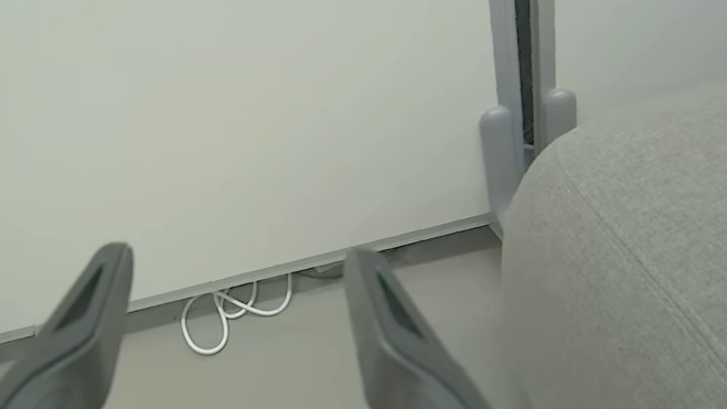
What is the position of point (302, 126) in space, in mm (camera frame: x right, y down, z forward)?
(-83, -104, 726)

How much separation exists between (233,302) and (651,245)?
683mm

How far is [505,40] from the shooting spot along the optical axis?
0.720m

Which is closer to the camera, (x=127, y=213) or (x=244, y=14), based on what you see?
(x=244, y=14)

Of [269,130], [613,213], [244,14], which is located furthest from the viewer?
[269,130]

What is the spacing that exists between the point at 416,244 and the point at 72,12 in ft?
2.064

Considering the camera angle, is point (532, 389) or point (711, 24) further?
point (711, 24)

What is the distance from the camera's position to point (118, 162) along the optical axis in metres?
0.702

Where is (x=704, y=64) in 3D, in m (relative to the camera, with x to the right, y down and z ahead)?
(0.421, -0.175, 0.780)

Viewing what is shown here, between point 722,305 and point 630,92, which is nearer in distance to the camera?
point 722,305

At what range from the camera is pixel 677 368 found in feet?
0.949

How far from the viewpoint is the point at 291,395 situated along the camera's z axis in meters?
0.715

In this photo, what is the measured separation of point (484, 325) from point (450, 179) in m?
0.207

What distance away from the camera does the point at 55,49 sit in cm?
61.4

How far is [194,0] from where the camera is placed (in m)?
0.621

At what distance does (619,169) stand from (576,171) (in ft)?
0.106

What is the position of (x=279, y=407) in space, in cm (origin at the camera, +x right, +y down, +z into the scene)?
(-11.1, 27.2, 70.1)

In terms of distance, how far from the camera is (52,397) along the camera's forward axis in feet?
0.210

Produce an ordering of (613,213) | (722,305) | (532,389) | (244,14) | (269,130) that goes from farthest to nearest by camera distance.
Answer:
(269,130) → (244,14) → (532,389) → (613,213) → (722,305)

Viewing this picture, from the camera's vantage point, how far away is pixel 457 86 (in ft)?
2.422

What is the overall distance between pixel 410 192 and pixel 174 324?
1.478ft

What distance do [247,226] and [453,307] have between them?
1.048 feet

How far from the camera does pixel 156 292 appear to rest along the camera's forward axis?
0.822 meters
